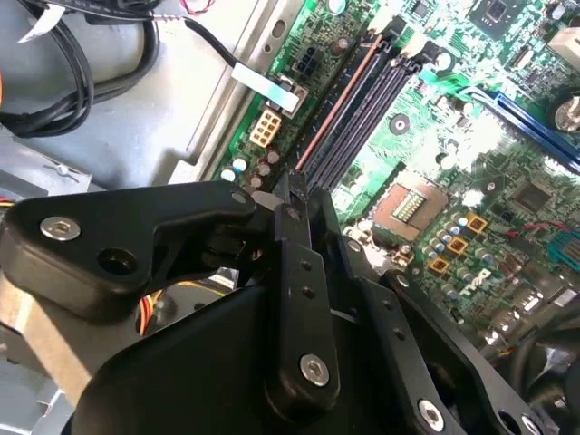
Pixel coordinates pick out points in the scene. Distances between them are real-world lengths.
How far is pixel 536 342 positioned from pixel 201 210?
0.22 meters

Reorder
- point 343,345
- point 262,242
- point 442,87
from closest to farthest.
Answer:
point 343,345 < point 262,242 < point 442,87

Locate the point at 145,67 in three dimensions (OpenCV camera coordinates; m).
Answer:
(-0.080, -0.083, 0.198)

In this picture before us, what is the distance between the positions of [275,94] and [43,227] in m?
0.14

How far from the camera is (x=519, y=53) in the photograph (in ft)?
0.63

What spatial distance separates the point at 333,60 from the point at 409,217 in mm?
110

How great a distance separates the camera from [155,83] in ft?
0.69

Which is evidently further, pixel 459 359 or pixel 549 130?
pixel 549 130

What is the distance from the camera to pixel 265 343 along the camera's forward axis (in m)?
0.07

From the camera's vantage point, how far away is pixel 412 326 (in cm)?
10.2

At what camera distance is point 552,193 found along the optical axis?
231 millimetres

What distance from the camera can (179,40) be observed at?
0.654 ft

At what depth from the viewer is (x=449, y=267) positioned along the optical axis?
25.4 centimetres

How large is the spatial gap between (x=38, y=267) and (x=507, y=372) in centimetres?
25.6

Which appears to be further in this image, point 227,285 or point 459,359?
point 227,285

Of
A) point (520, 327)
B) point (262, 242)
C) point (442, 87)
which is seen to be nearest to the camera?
point (262, 242)

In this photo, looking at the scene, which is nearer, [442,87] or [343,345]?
[343,345]

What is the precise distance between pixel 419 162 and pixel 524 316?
15.4cm

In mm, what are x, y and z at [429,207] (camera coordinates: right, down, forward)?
(91, -6, 231)

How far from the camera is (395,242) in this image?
24.2 centimetres

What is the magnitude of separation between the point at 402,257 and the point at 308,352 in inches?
7.59

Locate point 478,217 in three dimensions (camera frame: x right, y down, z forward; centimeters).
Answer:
(12.4, 0.0, 23.2)

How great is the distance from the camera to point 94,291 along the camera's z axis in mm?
63
